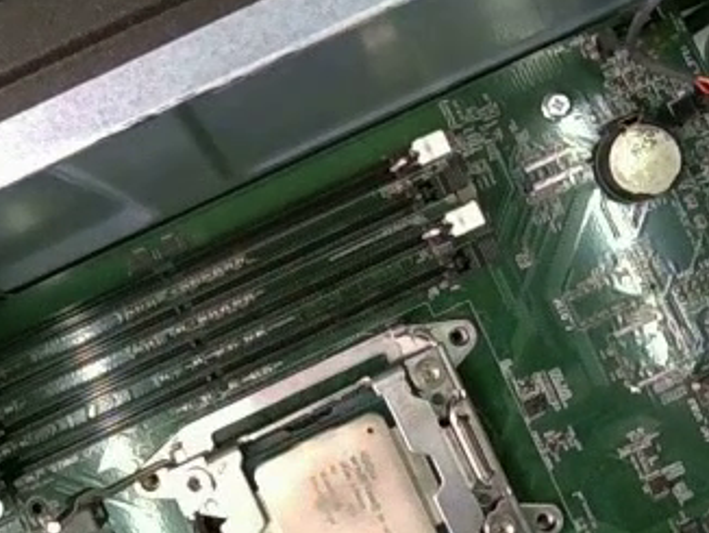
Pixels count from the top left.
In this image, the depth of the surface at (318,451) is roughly twenty-three centimetres.
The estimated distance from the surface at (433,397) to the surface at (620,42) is eleven centimetres.
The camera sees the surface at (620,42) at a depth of twenty-four centimetres.
